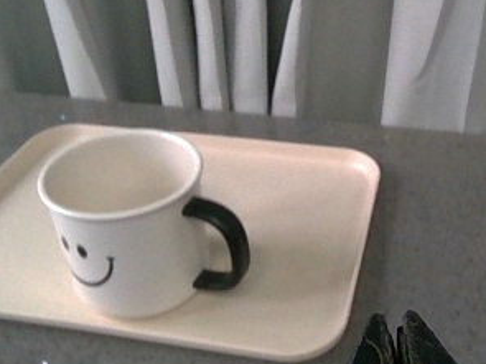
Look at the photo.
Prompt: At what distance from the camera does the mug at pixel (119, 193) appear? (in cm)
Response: 44.2 cm

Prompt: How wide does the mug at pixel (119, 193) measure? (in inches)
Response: 3.3 in

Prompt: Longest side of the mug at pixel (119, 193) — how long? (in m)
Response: 0.119 m

